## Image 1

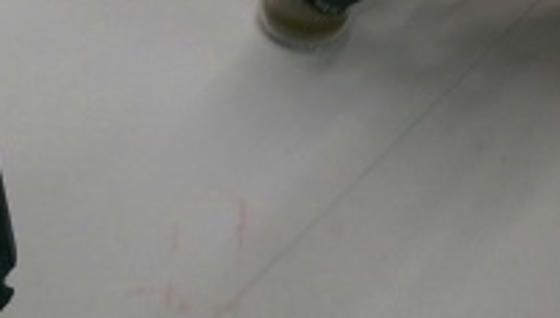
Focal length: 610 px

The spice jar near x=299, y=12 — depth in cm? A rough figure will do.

Roughly 25 cm.

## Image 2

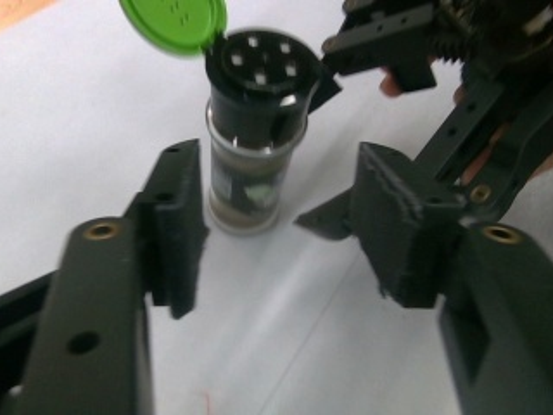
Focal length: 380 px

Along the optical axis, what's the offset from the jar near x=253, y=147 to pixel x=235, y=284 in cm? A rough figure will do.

Approximately 5 cm.

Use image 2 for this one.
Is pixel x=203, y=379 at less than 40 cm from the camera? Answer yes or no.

yes

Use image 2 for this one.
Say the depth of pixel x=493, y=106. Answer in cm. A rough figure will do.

Depth: 13 cm.

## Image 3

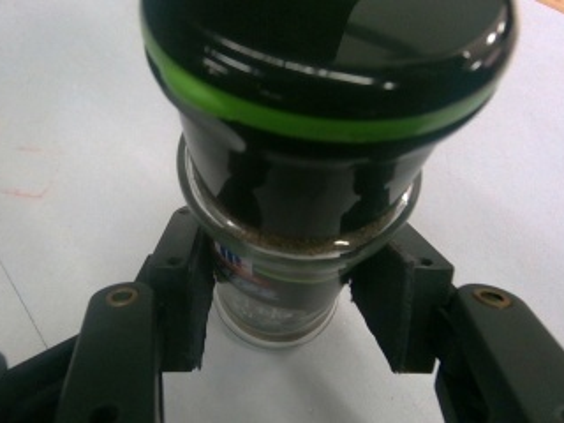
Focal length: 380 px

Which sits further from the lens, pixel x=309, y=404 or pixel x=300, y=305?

I'd go with pixel x=309, y=404.

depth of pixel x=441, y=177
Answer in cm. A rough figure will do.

About 16 cm.

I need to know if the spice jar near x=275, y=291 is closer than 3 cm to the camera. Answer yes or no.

no

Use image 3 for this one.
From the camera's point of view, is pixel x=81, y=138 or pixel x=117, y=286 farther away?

Pixel x=81, y=138 is deeper.

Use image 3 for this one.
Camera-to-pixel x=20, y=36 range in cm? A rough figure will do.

Close to 19 cm.

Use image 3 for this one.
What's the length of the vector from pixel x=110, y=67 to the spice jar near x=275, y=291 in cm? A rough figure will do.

It's about 17 cm.

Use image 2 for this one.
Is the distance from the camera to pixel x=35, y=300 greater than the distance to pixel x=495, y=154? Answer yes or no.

no

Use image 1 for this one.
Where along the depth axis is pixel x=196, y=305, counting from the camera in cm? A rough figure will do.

19 cm from the camera.

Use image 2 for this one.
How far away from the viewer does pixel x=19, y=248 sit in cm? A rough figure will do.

About 19 cm from the camera.

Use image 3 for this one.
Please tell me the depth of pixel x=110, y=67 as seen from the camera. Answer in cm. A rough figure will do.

It's roughly 19 cm from the lens.

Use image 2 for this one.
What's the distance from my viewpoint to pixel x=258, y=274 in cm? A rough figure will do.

It's 20 cm away.

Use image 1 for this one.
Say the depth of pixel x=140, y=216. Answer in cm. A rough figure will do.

About 21 cm.

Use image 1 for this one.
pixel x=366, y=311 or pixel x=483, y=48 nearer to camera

Pixel x=366, y=311 is nearer.

